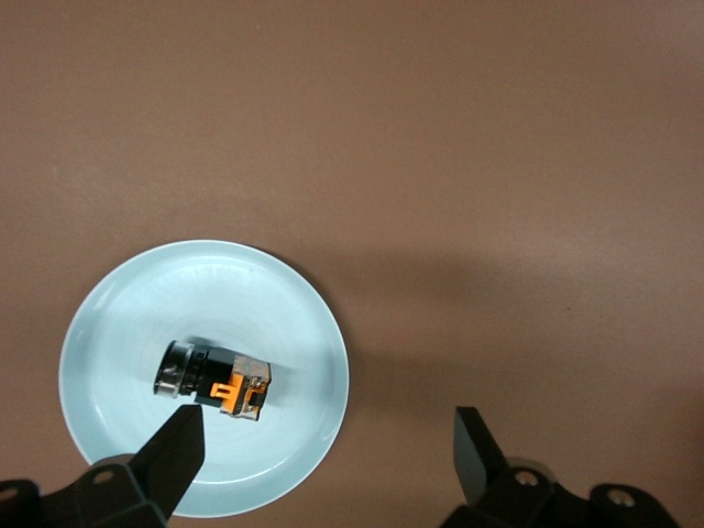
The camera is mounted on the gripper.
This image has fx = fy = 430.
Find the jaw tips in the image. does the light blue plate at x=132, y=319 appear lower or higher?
The light blue plate at x=132, y=319 is higher in the image.
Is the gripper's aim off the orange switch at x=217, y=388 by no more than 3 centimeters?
No.
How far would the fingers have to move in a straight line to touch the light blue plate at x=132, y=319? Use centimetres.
About 18.8 centimeters straight-line.
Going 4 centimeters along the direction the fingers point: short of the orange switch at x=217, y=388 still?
Yes.
